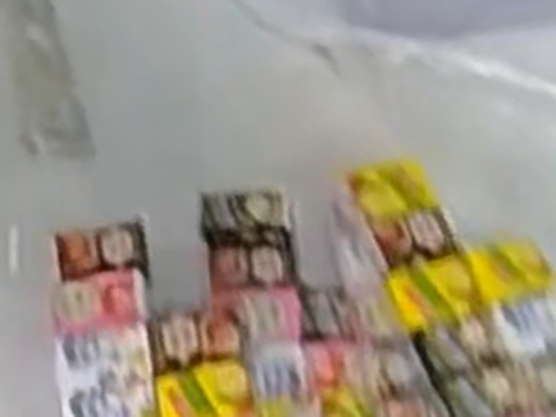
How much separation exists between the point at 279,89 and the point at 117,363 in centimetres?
10.7

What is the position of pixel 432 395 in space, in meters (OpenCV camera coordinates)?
(0.042, 0.050, 0.357)

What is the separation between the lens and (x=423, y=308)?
0.363 metres

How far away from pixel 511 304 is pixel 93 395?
0.388 ft

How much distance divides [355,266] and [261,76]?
7.8 centimetres

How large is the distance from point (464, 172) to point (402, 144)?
2.0 centimetres

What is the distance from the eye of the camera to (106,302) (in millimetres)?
370

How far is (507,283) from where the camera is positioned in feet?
1.232

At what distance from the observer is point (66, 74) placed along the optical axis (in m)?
0.427

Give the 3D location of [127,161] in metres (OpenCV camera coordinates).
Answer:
(-0.046, -0.014, 0.406)

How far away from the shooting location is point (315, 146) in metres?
0.405

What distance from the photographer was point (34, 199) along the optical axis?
399 mm

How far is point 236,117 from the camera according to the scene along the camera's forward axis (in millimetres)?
413

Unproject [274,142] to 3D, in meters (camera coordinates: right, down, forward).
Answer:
(-0.001, -0.020, 0.406)

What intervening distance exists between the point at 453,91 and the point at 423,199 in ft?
0.138

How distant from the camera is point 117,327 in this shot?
36.4cm

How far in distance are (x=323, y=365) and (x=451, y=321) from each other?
1.48 inches

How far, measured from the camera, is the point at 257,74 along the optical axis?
42.1cm
